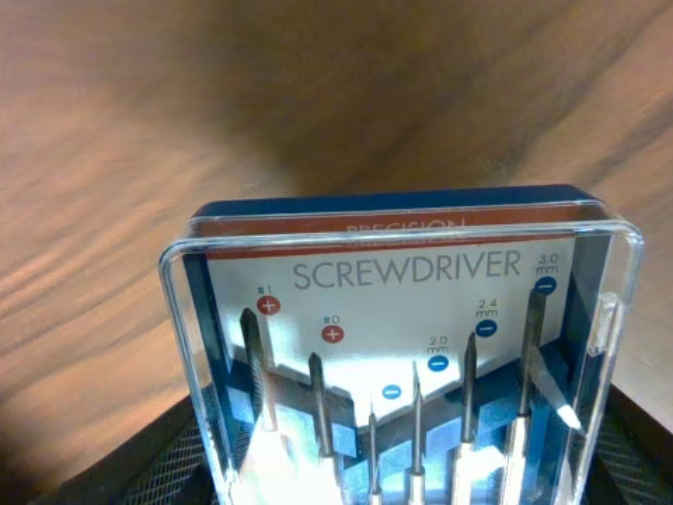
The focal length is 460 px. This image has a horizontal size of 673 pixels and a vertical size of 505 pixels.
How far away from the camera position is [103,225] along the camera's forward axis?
0.155m

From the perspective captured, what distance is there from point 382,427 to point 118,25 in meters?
0.128

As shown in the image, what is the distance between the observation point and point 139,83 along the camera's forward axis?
0.450ft

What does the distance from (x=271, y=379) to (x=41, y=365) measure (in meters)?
0.145

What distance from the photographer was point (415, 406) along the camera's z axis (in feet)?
0.258

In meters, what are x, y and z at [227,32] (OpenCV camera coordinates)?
(-0.030, -0.062, 0.130)

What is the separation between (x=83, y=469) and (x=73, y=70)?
158mm

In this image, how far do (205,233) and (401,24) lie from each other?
0.090 m

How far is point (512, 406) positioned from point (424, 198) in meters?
0.040

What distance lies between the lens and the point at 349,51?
0.419 ft

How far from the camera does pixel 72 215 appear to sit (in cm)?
15.5

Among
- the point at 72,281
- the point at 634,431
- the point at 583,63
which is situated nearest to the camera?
the point at 634,431

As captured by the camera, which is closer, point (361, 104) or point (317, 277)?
point (317, 277)

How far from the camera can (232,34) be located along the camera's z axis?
0.425 feet

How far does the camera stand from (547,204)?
67mm

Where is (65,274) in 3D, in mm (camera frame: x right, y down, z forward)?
(-93, 8, 163)

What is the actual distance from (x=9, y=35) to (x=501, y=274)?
0.152 meters

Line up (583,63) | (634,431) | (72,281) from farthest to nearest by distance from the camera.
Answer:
(72,281)
(583,63)
(634,431)

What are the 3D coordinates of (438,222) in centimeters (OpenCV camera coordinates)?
(1.5, -0.4, 6.6)

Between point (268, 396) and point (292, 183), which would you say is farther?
point (292, 183)

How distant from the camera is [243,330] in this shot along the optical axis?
0.074 m

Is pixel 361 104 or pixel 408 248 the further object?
pixel 361 104

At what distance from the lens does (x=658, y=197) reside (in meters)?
0.133
